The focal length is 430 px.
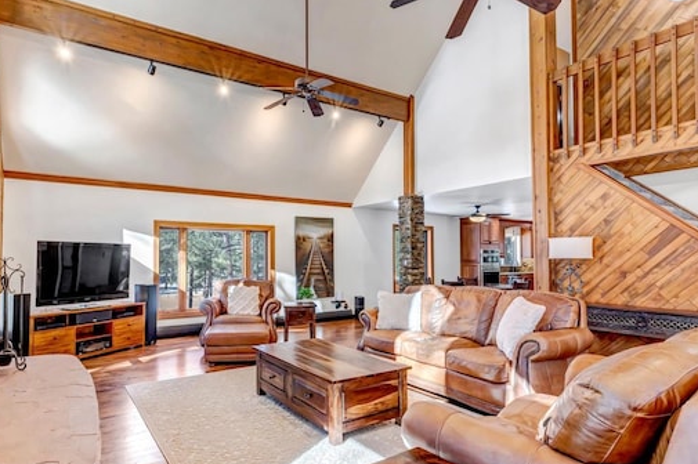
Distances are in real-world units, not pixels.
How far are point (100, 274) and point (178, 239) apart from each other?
1402 millimetres

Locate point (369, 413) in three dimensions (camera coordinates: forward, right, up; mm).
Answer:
(3084, 143, -1326)

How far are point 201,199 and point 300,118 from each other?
214 centimetres

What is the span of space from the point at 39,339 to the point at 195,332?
2.31m

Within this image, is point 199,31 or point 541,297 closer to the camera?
point 541,297

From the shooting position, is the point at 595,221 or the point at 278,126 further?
the point at 278,126

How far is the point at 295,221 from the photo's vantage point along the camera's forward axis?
8009mm

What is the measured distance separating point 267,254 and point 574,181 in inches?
193

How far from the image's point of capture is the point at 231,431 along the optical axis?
121 inches

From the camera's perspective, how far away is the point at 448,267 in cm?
1025

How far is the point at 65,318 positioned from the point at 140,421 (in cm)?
265

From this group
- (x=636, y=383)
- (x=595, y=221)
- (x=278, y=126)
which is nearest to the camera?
(x=636, y=383)

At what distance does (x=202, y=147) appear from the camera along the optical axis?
6.29m

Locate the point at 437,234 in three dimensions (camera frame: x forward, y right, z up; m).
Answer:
(10.00, 1.99, -0.06)

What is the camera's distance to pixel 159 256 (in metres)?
6.56

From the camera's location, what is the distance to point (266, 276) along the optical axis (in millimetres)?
7668

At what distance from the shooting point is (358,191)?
8.56 metres

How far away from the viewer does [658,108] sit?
5374 mm

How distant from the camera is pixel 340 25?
5.74 meters

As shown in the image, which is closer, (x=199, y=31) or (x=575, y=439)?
(x=575, y=439)

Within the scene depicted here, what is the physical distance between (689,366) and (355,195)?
7356 mm

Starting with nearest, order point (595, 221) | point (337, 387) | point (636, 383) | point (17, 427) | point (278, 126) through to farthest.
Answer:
point (636, 383), point (17, 427), point (337, 387), point (595, 221), point (278, 126)

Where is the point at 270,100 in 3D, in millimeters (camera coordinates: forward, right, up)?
(6169, -1153, 1896)
